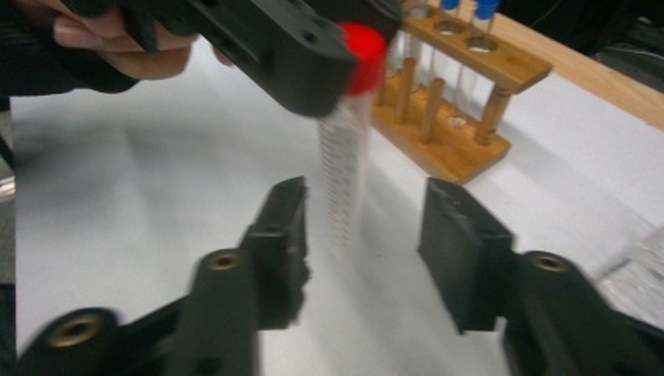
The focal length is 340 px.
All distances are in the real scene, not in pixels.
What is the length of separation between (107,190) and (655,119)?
20.24 inches

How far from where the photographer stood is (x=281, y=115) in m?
0.322

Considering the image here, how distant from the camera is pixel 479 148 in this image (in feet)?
0.891

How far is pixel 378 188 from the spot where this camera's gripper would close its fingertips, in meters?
0.156

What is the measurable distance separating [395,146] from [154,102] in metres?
0.240

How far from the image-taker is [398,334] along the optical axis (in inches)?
7.79

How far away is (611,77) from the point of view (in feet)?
1.272

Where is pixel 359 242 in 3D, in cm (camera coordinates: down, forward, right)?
(3.8, 23.7, 1.9)

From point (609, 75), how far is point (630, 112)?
0.218 feet

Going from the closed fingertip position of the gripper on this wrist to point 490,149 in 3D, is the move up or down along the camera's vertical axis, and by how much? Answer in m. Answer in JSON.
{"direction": "up", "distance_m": 0.037}

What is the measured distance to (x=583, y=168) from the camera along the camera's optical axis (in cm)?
27.7

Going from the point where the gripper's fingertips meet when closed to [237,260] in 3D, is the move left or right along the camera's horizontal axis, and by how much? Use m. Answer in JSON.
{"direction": "left", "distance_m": 0.028}

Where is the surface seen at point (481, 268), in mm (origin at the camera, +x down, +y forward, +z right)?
(18, 74, 33)

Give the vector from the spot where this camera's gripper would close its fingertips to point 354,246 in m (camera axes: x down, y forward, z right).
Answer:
(0.034, 0.122, 0.007)

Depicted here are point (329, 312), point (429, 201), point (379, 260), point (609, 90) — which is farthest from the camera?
point (609, 90)

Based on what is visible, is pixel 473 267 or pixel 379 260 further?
pixel 379 260

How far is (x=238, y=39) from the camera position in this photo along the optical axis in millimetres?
79

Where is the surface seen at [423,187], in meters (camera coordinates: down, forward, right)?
(0.000, 0.267, 0.072)

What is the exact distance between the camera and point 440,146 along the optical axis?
0.273 meters

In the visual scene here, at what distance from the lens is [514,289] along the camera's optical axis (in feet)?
0.230

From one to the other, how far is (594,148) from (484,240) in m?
0.296

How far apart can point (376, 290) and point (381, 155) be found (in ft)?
0.388

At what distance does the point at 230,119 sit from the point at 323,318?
0.203 metres

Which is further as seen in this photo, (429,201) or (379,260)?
(379,260)

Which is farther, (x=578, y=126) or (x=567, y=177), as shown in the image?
(x=578, y=126)

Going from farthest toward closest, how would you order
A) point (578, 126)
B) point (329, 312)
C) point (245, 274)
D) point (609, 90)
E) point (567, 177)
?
point (609, 90), point (578, 126), point (567, 177), point (329, 312), point (245, 274)

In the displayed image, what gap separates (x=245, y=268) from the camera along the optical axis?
6.8 cm
